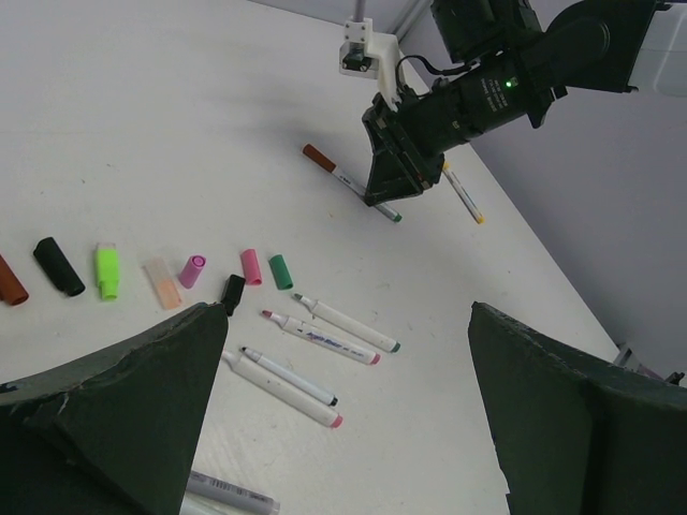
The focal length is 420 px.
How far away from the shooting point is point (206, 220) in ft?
1.189

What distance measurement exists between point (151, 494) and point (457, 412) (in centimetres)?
35.6

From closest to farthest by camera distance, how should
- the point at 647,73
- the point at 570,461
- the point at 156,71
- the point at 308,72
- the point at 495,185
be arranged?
the point at 570,461 → the point at 647,73 → the point at 156,71 → the point at 308,72 → the point at 495,185

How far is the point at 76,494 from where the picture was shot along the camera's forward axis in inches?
2.88

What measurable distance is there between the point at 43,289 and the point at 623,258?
0.757 meters

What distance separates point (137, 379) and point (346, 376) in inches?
10.99

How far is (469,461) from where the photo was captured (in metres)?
0.381

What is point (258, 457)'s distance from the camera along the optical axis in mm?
284

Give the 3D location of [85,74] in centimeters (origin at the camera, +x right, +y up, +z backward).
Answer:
(-23.1, 16.7, -37.2)

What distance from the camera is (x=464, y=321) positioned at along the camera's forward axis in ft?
1.582

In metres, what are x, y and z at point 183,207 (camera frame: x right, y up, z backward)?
(-0.136, 0.046, -0.355)

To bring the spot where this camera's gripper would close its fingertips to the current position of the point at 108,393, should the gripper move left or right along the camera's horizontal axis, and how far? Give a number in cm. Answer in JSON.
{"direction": "left", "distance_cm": 4.5}

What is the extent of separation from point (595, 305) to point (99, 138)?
75.0 centimetres

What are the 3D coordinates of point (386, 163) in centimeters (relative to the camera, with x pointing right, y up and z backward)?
(4.5, 10.3, -44.0)

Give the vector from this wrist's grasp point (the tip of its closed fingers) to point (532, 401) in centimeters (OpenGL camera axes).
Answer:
(4.3, -1.4, 5.3)

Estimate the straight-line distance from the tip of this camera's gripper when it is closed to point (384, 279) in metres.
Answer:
0.300

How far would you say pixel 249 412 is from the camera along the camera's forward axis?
0.972 ft

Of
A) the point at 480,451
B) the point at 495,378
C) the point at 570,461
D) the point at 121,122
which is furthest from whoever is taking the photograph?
the point at 480,451

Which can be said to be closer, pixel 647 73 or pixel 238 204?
pixel 647 73

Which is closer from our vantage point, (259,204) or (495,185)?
(259,204)

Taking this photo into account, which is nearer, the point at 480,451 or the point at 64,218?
the point at 64,218

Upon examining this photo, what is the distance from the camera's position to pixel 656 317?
657 millimetres

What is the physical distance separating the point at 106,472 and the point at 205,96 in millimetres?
435

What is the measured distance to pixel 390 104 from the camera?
1.278 feet

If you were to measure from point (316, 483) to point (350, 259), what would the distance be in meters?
0.213

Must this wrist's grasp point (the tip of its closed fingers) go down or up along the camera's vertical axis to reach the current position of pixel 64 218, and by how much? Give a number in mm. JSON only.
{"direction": "up", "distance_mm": 49}

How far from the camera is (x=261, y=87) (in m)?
0.507
